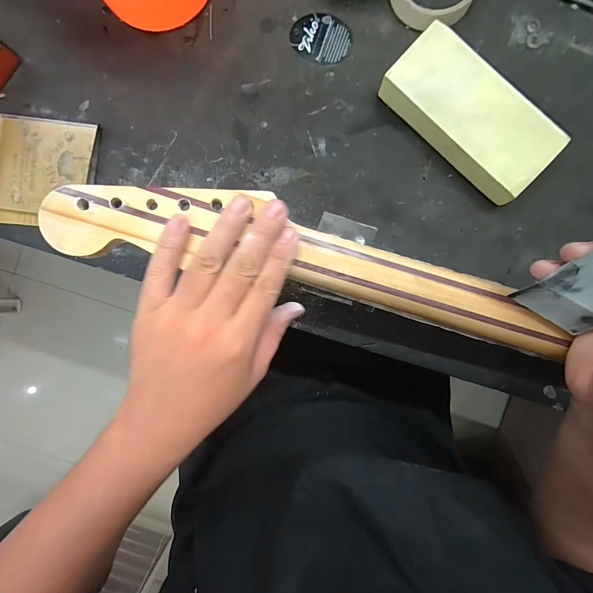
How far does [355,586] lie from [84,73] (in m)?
0.512

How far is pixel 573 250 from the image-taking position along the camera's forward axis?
19.6 cm

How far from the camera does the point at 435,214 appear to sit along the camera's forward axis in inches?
12.28

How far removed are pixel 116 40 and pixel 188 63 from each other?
87 mm

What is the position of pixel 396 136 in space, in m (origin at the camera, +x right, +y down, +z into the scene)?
(0.104, -0.166, 0.312)

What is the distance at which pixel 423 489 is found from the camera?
0.256 metres

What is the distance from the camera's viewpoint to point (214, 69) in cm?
32.1

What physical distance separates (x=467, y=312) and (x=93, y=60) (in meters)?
0.462

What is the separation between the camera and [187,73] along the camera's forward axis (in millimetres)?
321

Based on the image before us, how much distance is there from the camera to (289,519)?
0.225 m

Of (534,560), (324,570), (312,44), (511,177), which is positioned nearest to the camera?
(324,570)

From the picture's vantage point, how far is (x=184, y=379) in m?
0.205

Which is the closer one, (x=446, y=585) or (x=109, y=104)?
(x=446, y=585)

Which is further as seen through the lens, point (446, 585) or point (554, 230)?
point (554, 230)

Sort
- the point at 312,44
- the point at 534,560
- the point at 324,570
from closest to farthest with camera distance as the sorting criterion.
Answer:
the point at 324,570 → the point at 534,560 → the point at 312,44

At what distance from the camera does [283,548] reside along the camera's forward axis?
208 mm

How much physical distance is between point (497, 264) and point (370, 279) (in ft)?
0.525

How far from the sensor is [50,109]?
330mm

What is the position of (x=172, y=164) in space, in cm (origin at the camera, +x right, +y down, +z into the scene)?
(-13.5, -14.3, 32.5)

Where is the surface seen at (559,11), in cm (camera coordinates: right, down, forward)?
(26.9, -29.1, 30.6)

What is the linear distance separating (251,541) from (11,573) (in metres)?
0.186

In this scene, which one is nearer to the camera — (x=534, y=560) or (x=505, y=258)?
(x=534, y=560)

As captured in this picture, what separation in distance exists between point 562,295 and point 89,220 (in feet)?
1.133
